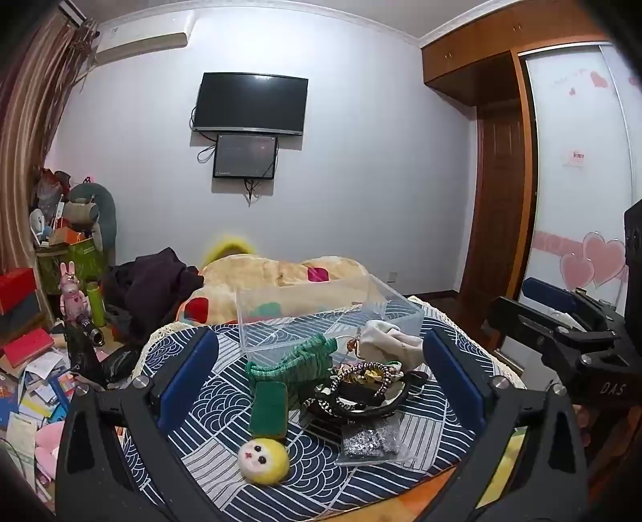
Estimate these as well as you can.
Q1. Does the point at (x=320, y=465) lie beyond 0.1 metres of the camera? Answer yes or no.
A1. Yes.

Q2. Okay, how far behind the point at (x=136, y=232) does the point at (x=503, y=245) sit? Answer in a sentence.
A2. The camera's distance to the point at (x=503, y=245) is greater than its distance to the point at (x=136, y=232) by 0.39 metres.

Q3. Say the depth of the point at (x=365, y=162). Answer in a sentence.
A3. From where the picture was taken, the point at (x=365, y=162) is about 1.74 metres away.

Q4. distance from the point at (x=485, y=117) to the point at (x=494, y=260)? Answer in a sentence.
A4. The distance separating the point at (x=485, y=117) and the point at (x=494, y=260) is roughly 1.44 metres.

Q5. is the point at (x=460, y=71) closer than 0.5 metres to the camera
Answer yes or no.
A5. No.

